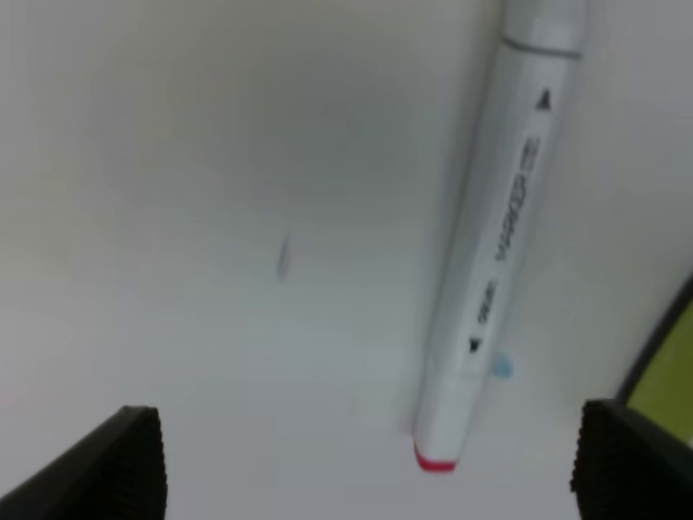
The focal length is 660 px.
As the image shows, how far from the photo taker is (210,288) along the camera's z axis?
0.162m

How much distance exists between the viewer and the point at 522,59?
141 mm

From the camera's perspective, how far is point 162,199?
151 millimetres

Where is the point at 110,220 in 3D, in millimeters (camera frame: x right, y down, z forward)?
(-53, -8, 151)

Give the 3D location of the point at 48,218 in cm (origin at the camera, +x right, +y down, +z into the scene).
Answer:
(-6.7, -0.9, 14.9)

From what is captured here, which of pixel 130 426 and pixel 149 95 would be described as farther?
pixel 149 95

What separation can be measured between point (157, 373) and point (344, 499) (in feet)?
0.235

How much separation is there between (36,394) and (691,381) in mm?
175

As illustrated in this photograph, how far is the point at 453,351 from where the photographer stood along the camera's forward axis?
0.564 ft

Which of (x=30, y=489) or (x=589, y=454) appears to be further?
(x=589, y=454)

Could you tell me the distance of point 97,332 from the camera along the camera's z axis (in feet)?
0.535

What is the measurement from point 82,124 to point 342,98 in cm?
5.6

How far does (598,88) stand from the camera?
0.513 feet

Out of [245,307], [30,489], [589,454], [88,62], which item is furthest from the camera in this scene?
[245,307]

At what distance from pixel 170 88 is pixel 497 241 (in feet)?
0.270

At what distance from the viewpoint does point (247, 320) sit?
6.63 inches

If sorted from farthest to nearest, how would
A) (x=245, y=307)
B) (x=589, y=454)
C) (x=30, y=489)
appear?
(x=245, y=307), (x=589, y=454), (x=30, y=489)

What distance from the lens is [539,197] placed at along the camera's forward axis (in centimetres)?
15.9

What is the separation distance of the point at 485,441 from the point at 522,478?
0.021 metres

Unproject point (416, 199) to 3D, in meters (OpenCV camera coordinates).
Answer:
(0.017, -0.014, 0.159)

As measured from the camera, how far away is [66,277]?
0.156 meters

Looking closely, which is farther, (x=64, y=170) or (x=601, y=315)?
(x=601, y=315)

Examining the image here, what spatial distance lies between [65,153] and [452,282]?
94 millimetres
